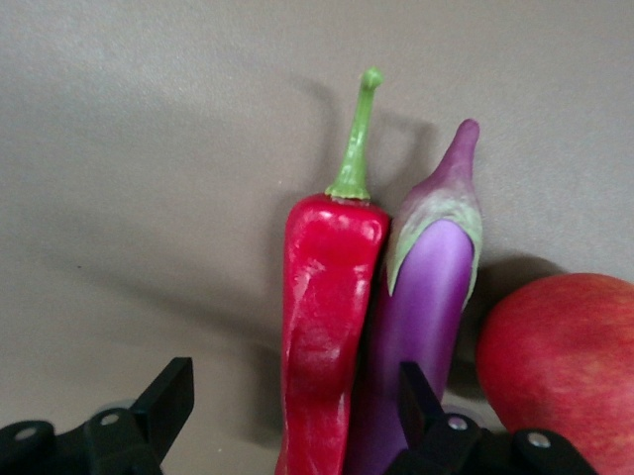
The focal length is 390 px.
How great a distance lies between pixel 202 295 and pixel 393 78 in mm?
131

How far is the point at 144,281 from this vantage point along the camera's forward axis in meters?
0.181

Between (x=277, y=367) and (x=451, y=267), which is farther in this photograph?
(x=277, y=367)

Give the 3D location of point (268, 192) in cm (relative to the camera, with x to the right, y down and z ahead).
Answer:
(-2.3, -2.2, 17.4)

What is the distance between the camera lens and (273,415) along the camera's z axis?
196mm

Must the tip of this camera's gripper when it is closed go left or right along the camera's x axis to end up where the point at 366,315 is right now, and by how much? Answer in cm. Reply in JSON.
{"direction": "right", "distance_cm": 2.9}

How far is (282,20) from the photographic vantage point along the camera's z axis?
16.0 centimetres

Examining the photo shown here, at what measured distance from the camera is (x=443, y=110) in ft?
0.550

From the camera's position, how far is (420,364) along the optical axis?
0.469ft

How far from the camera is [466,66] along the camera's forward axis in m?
0.164

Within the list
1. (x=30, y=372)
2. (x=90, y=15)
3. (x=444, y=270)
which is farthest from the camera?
(x=30, y=372)

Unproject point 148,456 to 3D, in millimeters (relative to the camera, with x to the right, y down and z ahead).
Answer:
(-39, 48, 85)

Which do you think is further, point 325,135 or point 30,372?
point 30,372

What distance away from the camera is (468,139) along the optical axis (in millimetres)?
144

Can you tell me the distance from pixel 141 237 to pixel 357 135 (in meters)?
0.109

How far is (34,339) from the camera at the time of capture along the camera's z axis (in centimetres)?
18.6

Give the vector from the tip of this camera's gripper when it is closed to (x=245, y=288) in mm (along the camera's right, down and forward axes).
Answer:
(-25, -40, 18)

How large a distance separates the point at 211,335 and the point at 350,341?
75 mm

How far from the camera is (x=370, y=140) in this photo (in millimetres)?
170

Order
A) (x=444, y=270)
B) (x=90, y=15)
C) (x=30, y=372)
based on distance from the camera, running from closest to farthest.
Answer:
(x=444, y=270), (x=90, y=15), (x=30, y=372)

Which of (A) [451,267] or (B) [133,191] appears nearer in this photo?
(A) [451,267]

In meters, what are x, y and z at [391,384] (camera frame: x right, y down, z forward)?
(0.027, 0.055, 0.146)

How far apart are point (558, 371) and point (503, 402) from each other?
1.06 inches

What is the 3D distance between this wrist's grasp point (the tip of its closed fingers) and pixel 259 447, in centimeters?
6.1

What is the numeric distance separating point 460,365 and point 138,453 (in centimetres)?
15.4

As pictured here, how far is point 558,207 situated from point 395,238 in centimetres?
8.8

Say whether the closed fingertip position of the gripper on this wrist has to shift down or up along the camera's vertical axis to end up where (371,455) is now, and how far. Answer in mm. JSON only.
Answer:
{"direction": "down", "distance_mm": 23}
